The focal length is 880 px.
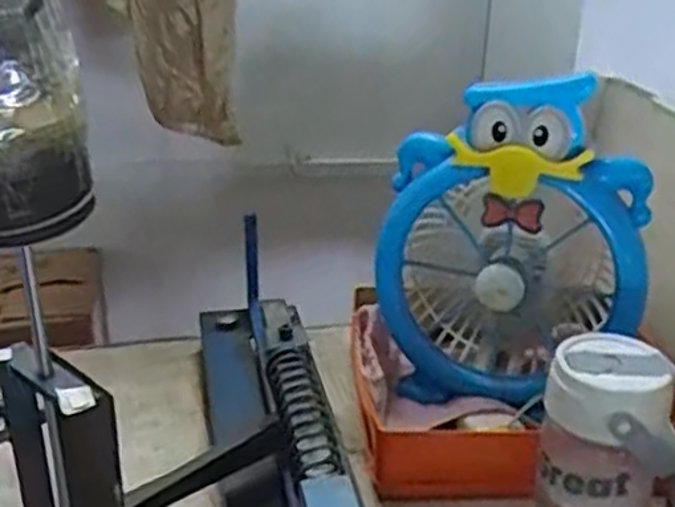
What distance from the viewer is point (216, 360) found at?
875 mm

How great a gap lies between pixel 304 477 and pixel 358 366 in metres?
0.324

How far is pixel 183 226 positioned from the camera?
1.351m

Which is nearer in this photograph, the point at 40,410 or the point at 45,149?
the point at 45,149

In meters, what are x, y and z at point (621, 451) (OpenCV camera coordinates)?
(0.190, 0.133, 0.593)

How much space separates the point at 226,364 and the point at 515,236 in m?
0.308

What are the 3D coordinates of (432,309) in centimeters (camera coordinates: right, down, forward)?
(9.5, 5.6, 88.1)

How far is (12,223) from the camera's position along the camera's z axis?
1.031 ft

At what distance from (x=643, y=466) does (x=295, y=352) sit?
24.9 cm

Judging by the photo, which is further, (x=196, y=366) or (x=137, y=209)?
(x=137, y=209)

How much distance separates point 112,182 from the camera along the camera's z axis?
1152 millimetres

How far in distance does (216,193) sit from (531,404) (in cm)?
66.3

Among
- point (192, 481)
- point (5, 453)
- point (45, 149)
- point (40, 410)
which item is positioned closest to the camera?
point (45, 149)

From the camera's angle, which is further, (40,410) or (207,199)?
(207,199)

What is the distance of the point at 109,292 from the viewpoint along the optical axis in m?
1.324

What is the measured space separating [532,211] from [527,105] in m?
0.098

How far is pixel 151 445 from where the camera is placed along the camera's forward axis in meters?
0.763

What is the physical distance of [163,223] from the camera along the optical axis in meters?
1.332

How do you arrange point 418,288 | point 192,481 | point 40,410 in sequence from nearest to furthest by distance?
point 40,410, point 192,481, point 418,288

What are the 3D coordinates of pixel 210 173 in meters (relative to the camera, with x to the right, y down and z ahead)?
(-0.180, -0.114, 1.239)

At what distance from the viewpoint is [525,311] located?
0.861 metres

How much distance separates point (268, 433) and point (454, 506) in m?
0.172

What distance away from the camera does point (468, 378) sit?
80.1cm
